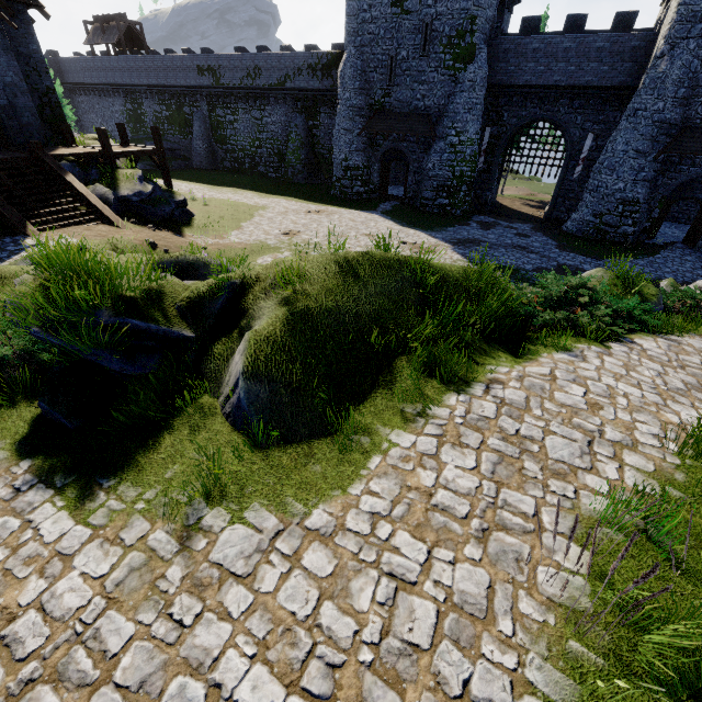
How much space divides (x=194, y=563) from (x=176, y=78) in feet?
162

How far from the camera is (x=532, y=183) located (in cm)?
5581

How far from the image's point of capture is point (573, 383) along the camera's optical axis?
5.47m

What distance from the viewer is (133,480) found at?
13.6 ft

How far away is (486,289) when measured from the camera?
23.5ft

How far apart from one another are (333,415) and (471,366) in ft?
7.31

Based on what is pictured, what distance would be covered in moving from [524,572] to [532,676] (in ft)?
2.48

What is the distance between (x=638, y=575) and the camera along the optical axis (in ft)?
10.4

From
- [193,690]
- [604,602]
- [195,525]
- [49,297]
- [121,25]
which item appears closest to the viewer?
[193,690]

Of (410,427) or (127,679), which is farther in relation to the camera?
(410,427)

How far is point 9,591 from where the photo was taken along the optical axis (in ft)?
10.4

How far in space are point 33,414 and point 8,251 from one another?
10.1m

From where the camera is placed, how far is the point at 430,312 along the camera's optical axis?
257 inches

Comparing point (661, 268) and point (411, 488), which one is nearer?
point (411, 488)

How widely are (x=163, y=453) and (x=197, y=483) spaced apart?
753 millimetres

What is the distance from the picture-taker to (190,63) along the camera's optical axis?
35.8 meters

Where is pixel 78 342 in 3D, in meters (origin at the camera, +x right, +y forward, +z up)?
(-3.84, 4.94, 0.12)

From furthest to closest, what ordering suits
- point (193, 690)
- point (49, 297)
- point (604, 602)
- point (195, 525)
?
1. point (49, 297)
2. point (195, 525)
3. point (604, 602)
4. point (193, 690)

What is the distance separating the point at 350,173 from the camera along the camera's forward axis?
2981 centimetres

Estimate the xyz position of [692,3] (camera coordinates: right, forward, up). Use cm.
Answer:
(1749, 1797, 1777)

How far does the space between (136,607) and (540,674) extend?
10.8 feet

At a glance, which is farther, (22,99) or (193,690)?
(22,99)

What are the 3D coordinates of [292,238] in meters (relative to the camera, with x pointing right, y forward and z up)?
(-3.35, 20.06, 6.43)
